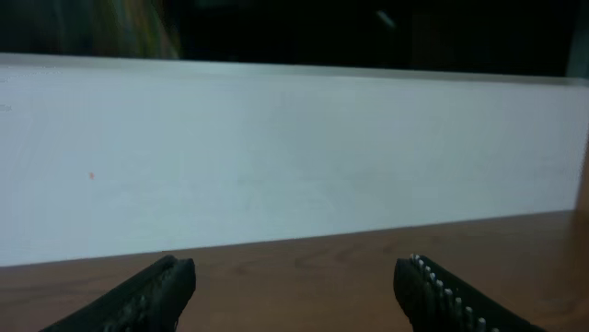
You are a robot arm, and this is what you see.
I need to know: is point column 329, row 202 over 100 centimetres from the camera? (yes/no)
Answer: no
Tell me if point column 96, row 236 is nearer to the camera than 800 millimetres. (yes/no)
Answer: yes
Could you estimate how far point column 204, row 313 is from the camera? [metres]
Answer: Depth: 0.439 metres.
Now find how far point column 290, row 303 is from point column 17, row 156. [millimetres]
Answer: 534 millimetres
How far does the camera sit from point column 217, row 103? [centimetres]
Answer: I'd estimate 58.1 centimetres.
